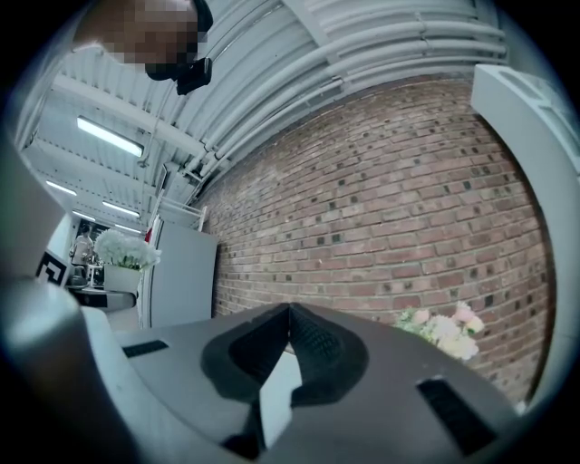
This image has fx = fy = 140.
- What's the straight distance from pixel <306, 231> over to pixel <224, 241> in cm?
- From pixel <306, 231> to pixel <224, 241> it is 89.6 centimetres.
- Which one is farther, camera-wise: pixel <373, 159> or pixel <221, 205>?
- Between pixel <373, 159> and pixel <221, 205>, the greater distance from the camera belongs to pixel <221, 205>.
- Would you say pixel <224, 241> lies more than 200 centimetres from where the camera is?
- Nope
